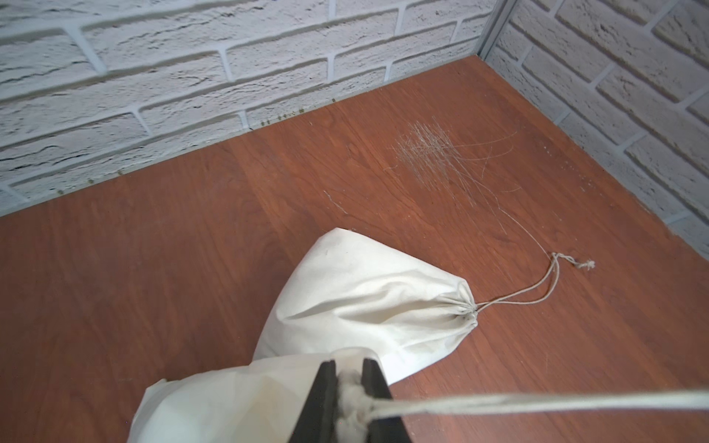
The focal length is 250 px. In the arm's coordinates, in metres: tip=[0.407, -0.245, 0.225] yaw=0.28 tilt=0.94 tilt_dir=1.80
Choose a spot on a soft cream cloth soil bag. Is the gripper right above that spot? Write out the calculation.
Soft cream cloth soil bag: at (363, 296)
Going straight down, the gripper lands at: (349, 369)
Gap right in the image ≈ 0.023 m
Gap up in the image ≈ 0.054 m
Image right, in the arm's axes = (cos(yaw), sin(yaw)) = (cos(0.28), sin(0.28)) = (0.961, 0.276)
Image up, in the arm's axes = (-sin(yaw), cos(yaw)) = (-0.276, 0.961)
Move = gap right × image right + gap up × image up = 0.023 × (0.961, 0.276) + 0.054 × (-0.276, 0.961) = (0.007, 0.058) m
New position = tip + move = (0.407, -0.245) + (0.007, 0.058) = (0.414, -0.187) m
Length of the move = √(0.007² + 0.058²) = 0.058 m
Lined up (within 0.02 m)? 0.058 ≥ 0.02, so no
